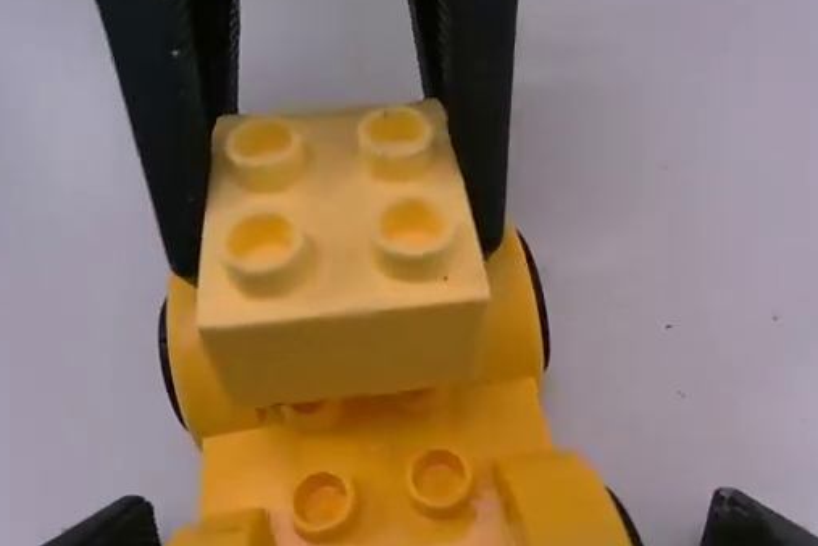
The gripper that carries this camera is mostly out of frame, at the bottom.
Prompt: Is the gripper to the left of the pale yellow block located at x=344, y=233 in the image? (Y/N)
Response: N

